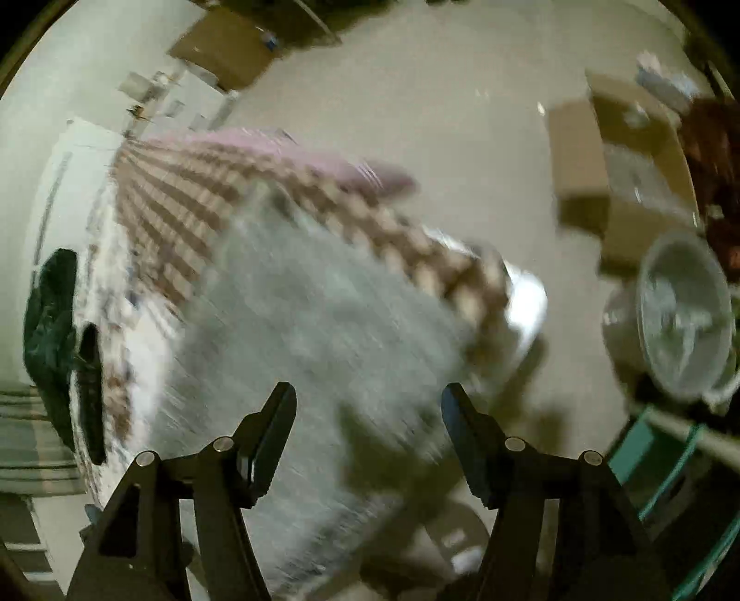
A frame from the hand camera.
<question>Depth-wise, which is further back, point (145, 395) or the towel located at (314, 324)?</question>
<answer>point (145, 395)</answer>
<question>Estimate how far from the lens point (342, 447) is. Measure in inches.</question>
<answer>7.1 inches</answer>
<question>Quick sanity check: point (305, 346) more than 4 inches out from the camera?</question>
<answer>yes</answer>
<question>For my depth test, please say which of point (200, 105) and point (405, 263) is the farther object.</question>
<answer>point (200, 105)</answer>
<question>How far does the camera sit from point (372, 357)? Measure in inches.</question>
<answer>7.0 inches</answer>
